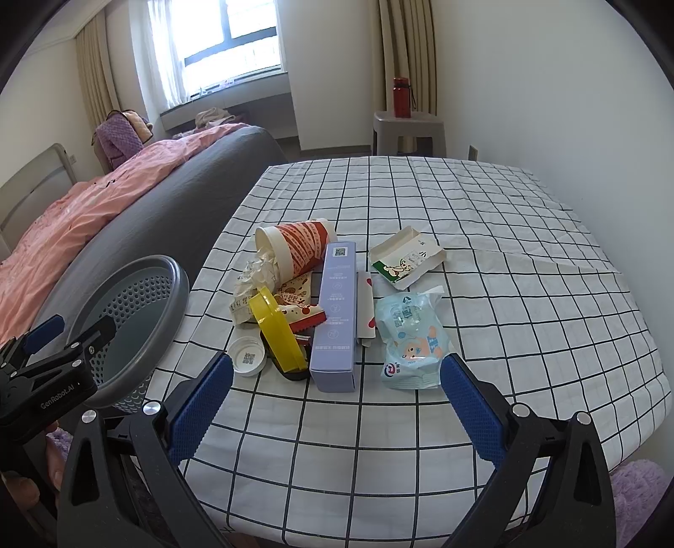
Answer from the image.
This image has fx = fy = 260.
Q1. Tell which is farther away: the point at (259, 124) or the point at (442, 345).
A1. point at (259, 124)

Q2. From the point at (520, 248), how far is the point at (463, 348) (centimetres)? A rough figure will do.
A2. 21

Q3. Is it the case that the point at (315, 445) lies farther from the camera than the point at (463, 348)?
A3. No.

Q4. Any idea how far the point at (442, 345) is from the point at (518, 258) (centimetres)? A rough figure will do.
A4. 21

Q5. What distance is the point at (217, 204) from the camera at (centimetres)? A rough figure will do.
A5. 74

